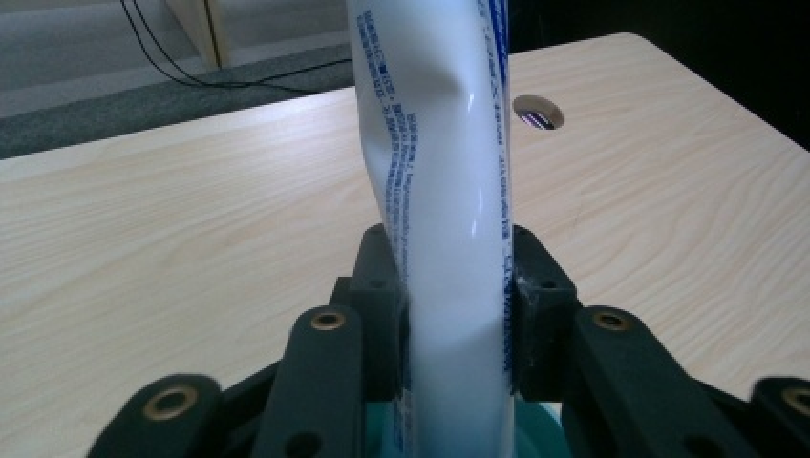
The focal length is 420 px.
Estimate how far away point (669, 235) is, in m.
0.314
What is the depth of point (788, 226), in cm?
34.5
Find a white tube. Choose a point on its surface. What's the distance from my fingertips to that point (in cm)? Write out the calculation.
Where the fingertips would meet: pixel (440, 256), depth ≈ 11.4 cm
White tube: pixel (428, 44), depth ≈ 7.4 cm
Forward = object depth - fingertip depth = 7.4 - 11.4 = -4.0 cm
Right of the fingertips ≈ -0.5 cm
Down from the fingertips ≈ -4.0 cm
Straight-line distance = √(forward² + right² + down²) = √((-4.0)² + (-0.5)² + (-4.0)²) = 5.7 cm
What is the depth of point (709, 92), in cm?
46.0
